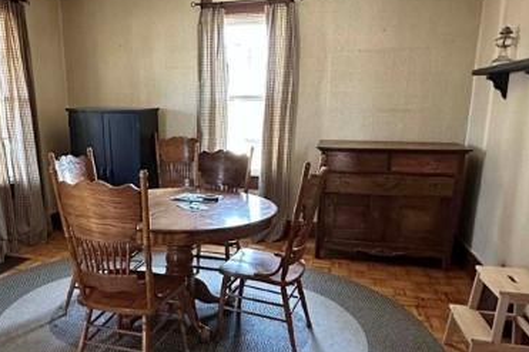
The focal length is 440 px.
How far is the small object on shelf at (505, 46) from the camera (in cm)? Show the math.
Edges: (507, 24), (502, 62)
Real span ≈ 25.7 cm
Apparent span = √((507 - 502)² + (62 - 24)²) = 38 px
Depth = focal length · real span / apparent span = 440 · 25.7 / 38 = 297.6 cm
